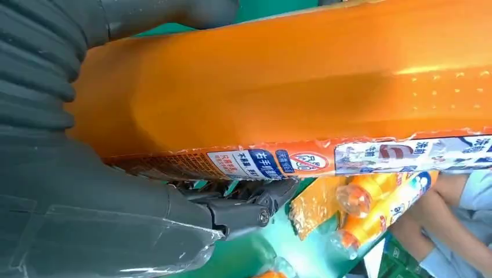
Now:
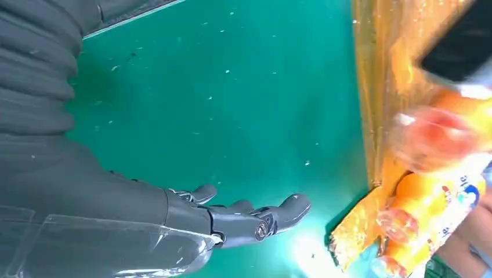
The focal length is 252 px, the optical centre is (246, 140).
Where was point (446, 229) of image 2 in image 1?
[397, 208]
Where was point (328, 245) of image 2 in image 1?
[288, 213]
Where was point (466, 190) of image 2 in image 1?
[419, 175]
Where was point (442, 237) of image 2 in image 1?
[393, 215]
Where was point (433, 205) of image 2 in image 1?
[385, 183]
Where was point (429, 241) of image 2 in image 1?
[381, 217]
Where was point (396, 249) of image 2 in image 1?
[352, 224]
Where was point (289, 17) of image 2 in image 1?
out of view
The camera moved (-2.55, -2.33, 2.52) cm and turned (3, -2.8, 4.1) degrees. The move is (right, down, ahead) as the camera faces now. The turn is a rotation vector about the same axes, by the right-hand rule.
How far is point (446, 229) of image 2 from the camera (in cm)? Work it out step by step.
Same point in image 1: (397, 208)
Lens distortion: small
With the camera's turn undone = (397, 208) rotated by (-3, 2.8, -4.1) degrees = (422, 213)
Parallax in x = 422 - 446 = -24 px
Pixels from centre = 422 - 246 = 176 px
Depth = (focal length · move right - pixels from centre · move ahead) / parallax = (252 · (-2.55) - 176 · 2.52) / (-24) = (-642.6 - 443.52) / (-24) = -1086.12 / (-24) = 45.3 cm
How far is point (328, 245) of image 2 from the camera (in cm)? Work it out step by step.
Same point in image 1: (288, 213)
Lens distortion: small
With the camera's turn undone = (288, 213) rotated by (-3, 2.8, -4.1) degrees = (307, 225)
Parallax in x = 307 - 328 = -21 px
Pixels from centre = 307 - 246 = 61 px
Depth = (focal length · move right - pixels from centre · move ahead) / parallax = (252 · (-2.55) - 61 · 2.52) / (-21) = (-642.6 - 153.72) / (-21) = -796.32 / (-21) = 37.9 cm
